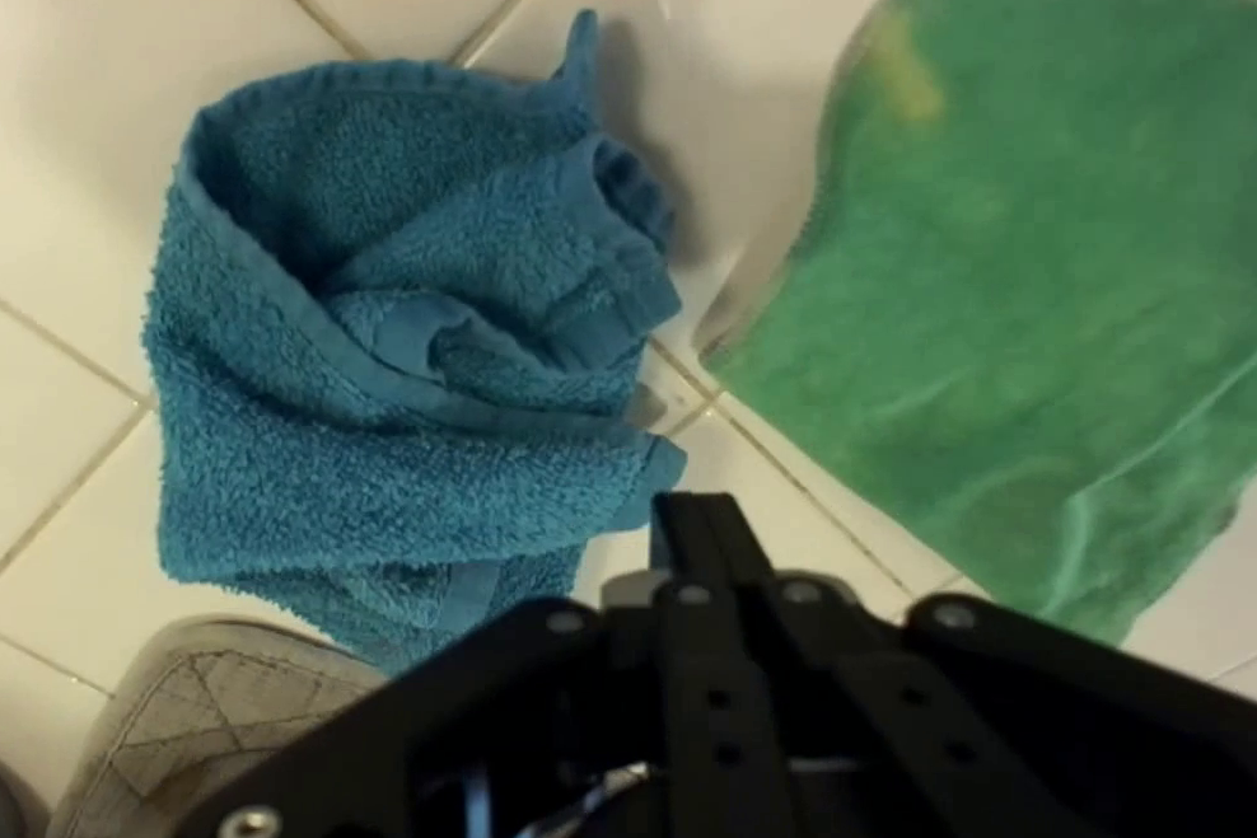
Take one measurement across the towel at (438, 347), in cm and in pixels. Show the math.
True span ≈ 11.9 cm
Opposite edges: (154, 381), (665, 321)
Apparent span = √((665 − 154)² + (381 − 321)²) = 515 px
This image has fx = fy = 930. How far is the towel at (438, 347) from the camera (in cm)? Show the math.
Depth = focal length × true span / apparent span = 930 × 11.9 / 515 = 21.5 cm
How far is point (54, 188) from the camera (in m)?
0.23
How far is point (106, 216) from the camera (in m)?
0.23
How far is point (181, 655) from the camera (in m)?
0.30
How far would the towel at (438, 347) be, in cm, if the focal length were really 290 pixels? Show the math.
Depth = focal length × true span / apparent span = 290 × 11.9 / 515 = 6.7 cm
